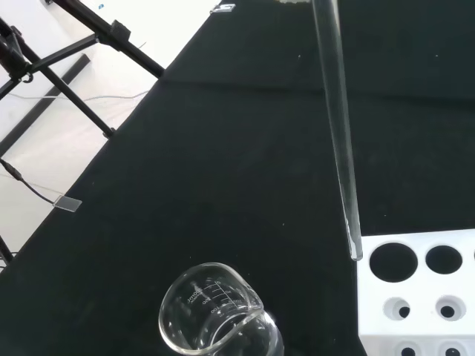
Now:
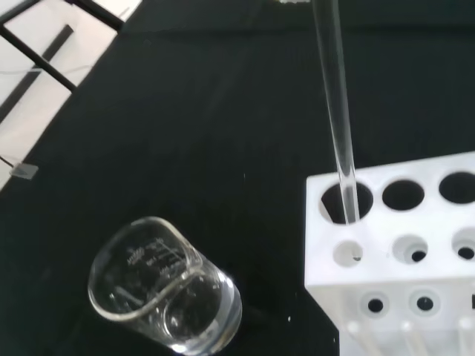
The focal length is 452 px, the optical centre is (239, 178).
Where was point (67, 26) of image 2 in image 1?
[84, 55]
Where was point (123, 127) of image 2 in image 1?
[165, 170]
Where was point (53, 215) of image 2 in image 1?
[97, 248]
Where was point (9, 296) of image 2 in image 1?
[55, 323]
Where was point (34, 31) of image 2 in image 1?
hidden
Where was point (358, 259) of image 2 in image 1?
[404, 314]
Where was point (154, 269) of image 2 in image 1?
[207, 308]
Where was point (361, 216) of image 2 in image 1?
[407, 276]
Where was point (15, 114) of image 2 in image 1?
[27, 137]
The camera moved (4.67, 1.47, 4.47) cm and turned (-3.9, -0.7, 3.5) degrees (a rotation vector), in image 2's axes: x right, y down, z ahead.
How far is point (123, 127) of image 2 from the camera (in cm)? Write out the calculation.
In image 1: (165, 170)
Lens distortion: small
Corrected for the turn = (165, 170) rotated by (3.9, 0.7, -3.5) degrees = (169, 144)
Disparity in x = 169 - 123 = 46 px
Pixels from centre = 169 - 239 = -70 px
Depth = (focal length * move right - pixels from centre * move ahead) / disparity = (452 * 4.67 - (-70) * 4.47) / 46 = (2110.84 - (-312.9)) / 46 = 2423.74 / 46 = 52.7 cm
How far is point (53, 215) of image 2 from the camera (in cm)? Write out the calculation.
In image 1: (97, 248)
Lens distortion: small
Corrected for the turn = (97, 248) rotated by (3.9, 0.7, -3.5) degrees = (108, 225)
Disparity in x = 108 - 53 = 55 px
Pixels from centre = 108 - 239 = -131 px
Depth = (focal length * move right - pixels from centre * move ahead) / disparity = (452 * 4.67 - (-131) * 4.47) / 55 = (2110.84 - (-585.57)) / 55 = 2696.41 / 55 = 49.0 cm
